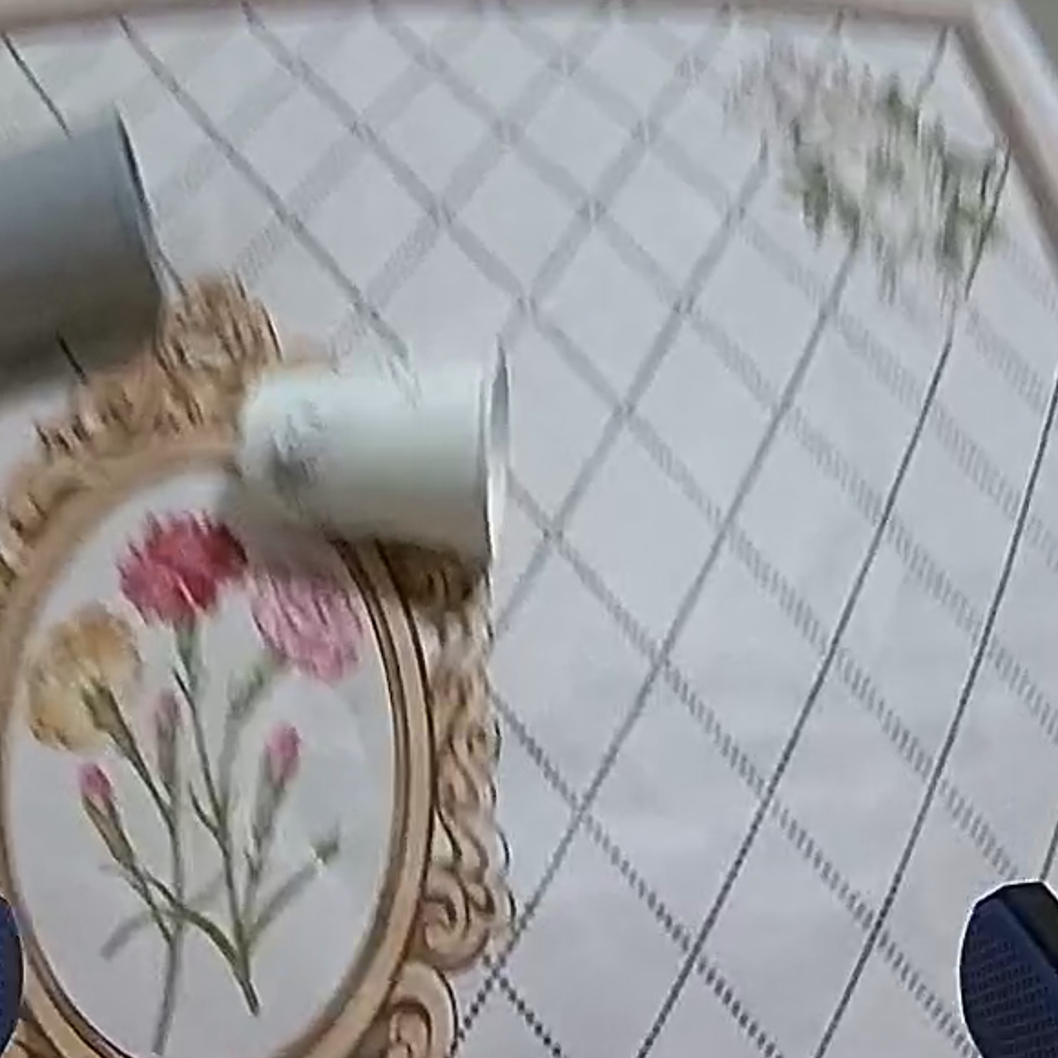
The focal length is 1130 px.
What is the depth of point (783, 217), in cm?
48.8
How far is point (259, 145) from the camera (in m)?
0.488
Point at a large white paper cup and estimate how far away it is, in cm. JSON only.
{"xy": [393, 455], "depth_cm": 36.1}
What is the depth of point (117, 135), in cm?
38.7
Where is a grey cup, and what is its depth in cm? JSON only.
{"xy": [28, 248], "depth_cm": 38.1}
